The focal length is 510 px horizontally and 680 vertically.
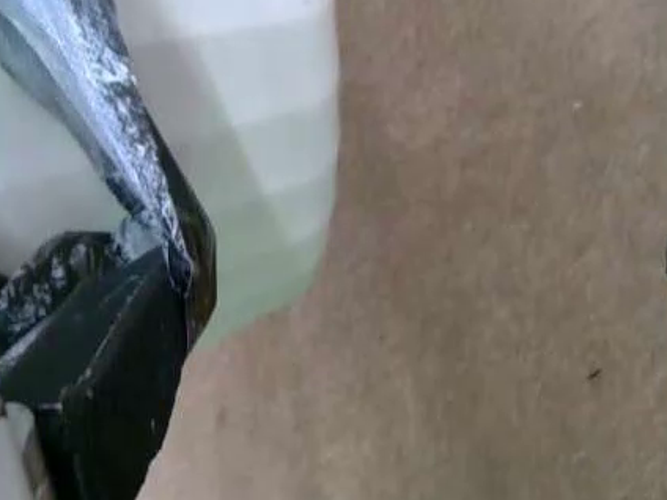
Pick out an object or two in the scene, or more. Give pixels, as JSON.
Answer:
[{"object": "trash bin", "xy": [221, 52]}]

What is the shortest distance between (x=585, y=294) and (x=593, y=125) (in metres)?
0.088

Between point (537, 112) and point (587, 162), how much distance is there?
0.050 meters

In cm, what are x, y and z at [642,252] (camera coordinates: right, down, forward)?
(19.0, 0.1, 29.7)

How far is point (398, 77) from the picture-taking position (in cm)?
45.9

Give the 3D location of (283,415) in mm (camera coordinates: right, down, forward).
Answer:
(-46, 116, 489)

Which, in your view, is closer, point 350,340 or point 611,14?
point 611,14

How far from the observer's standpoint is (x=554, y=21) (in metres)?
0.361

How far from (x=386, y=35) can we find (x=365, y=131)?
7.2 centimetres

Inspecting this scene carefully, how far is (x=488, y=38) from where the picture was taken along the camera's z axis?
0.399m

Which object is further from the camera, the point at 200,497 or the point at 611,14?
the point at 200,497

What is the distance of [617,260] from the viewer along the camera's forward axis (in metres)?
0.307

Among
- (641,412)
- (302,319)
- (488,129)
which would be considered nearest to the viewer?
(641,412)

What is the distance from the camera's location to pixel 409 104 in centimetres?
44.5

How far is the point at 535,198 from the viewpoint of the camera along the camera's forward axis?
0.351 meters

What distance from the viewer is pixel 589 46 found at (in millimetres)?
340

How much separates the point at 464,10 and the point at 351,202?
161 mm

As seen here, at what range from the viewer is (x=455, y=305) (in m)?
0.383
